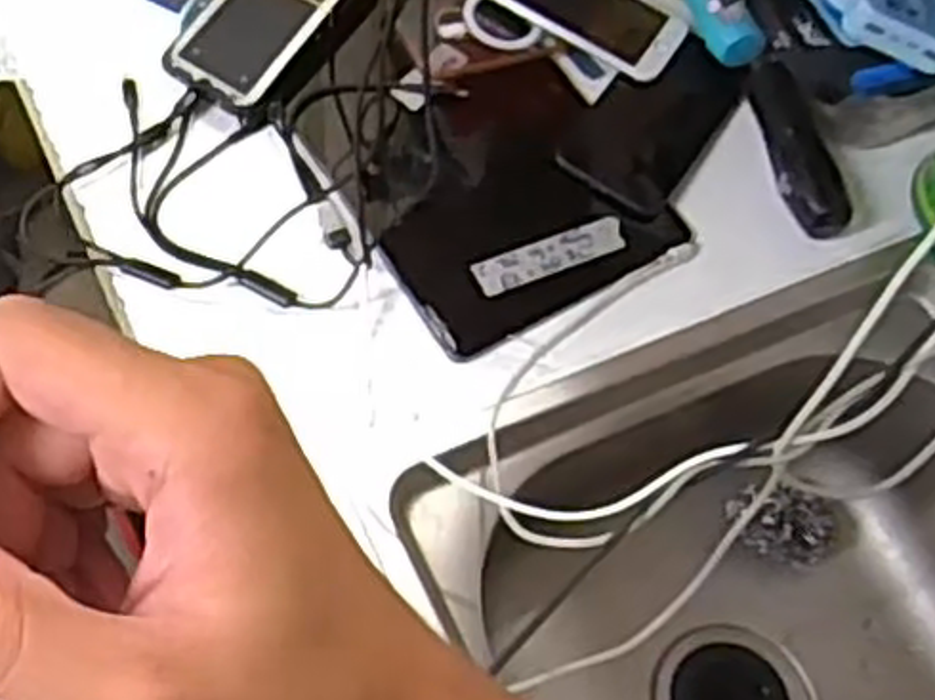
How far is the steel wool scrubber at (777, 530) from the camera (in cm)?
84.7
